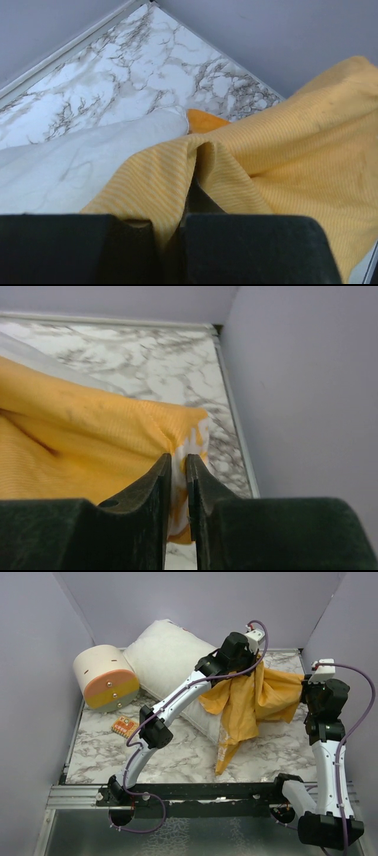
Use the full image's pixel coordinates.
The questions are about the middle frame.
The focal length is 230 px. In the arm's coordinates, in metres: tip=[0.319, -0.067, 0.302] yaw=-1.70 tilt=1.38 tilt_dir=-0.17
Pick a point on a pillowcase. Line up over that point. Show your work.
Pillowcase: pixel (77, 434)
Where the gripper would land: (179, 457)
Offset right in the image: about -0.070 m
Offset up in the image: about 0.021 m
Image right, in the arm's axes = (cos(yaw), sin(yaw)) = (cos(-1.70), sin(-1.70)) = (-0.129, -0.992)
Image up, in the arm's axes = (-sin(yaw), cos(yaw)) = (0.992, -0.129)
Move = offset right * image right + offset up * image up = -0.070 * (-0.129, -0.992) + 0.021 * (0.992, -0.129) = (0.030, 0.067) m
New position = tip + move = (0.319, -0.067) + (0.030, 0.067) = (0.349, 0.000) m
Distance to move = sqrt(0.030^2 + 0.067^2) = 0.073 m
Lined up to begin with (within 0.02 m)? 0.073 >= 0.02, so no
